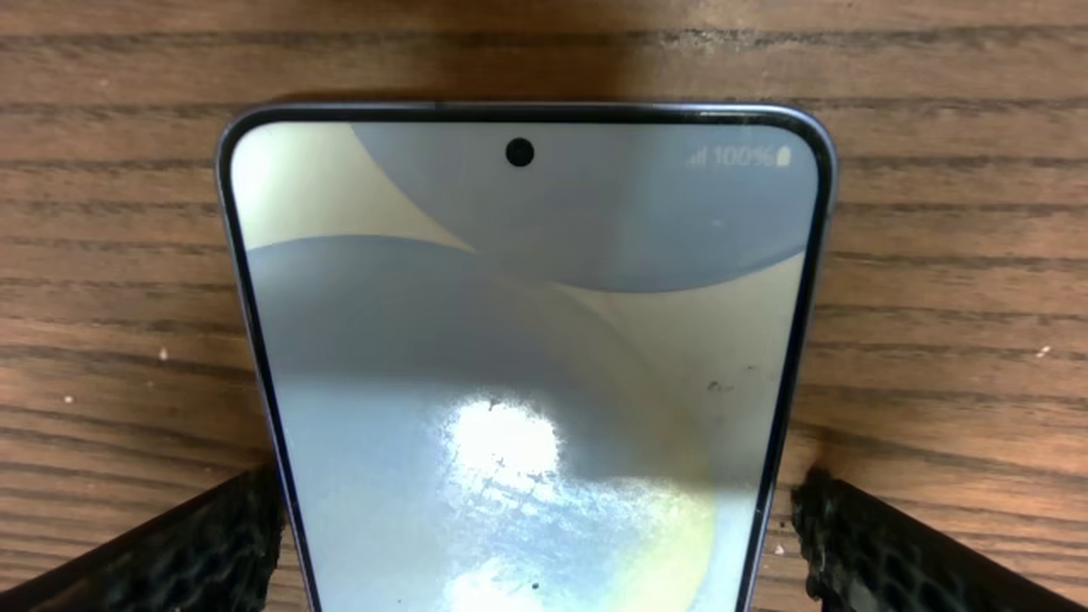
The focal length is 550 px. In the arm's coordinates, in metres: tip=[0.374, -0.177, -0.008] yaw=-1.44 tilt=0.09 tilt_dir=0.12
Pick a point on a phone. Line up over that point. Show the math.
Phone: pixel (527, 269)
Going straight down, the gripper lands at: (540, 503)
Gap right in the picture ~ -0.002 m
Gap up in the picture ~ 0.044 m
Picture right, in the arm's axes = (cos(yaw), sin(yaw)) = (cos(-1.44), sin(-1.44)) = (0.130, -0.991)
Picture up, in the arm's axes = (-sin(yaw), cos(yaw)) = (0.991, 0.130)
Move = gap right * picture right + gap up * picture up = -0.002 * (0.130, -0.991) + 0.044 * (0.991, 0.130) = (0.043, 0.008) m
Target = tip + move = (0.374, -0.177) + (0.043, 0.008) = (0.417, -0.169) m
Distance to move = sqrt(0.043**2 + 0.008**2) = 0.044 m
Already lined up (within 0.02 m)? 0.044 >= 0.02, so no
